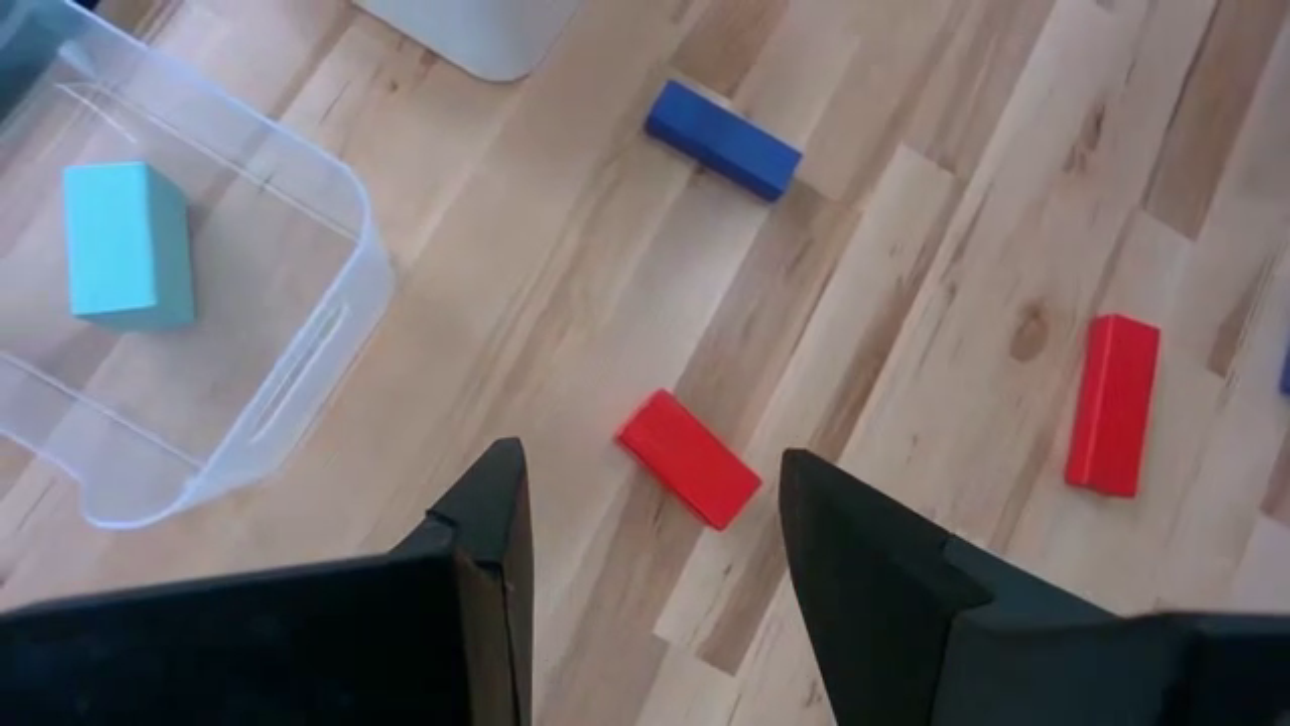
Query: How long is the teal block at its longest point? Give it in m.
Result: roughly 0.066 m
